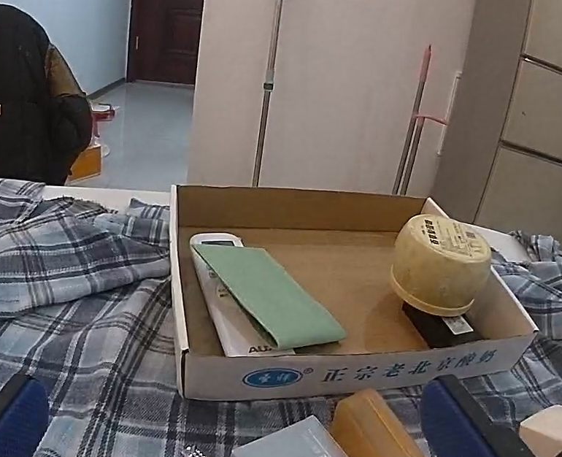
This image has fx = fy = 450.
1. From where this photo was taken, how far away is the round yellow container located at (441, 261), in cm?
28.2
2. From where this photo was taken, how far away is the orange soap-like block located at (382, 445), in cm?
18.0
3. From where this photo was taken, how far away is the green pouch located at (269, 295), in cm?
28.5
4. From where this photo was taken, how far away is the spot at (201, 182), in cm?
173.6
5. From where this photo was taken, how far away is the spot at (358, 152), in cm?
165.0
